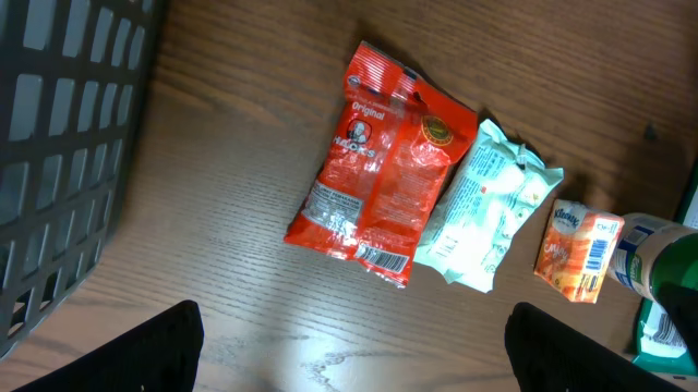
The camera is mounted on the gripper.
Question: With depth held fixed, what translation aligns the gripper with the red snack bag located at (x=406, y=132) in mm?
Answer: Right by 41 mm, then up by 0 mm

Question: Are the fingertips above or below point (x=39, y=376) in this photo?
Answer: Above

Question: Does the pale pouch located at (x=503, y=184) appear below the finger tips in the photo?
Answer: No

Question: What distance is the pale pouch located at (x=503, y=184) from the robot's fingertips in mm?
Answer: 229 mm

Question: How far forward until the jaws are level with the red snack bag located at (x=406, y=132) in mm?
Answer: 183 mm

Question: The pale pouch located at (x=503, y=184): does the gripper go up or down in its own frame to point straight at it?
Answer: Down

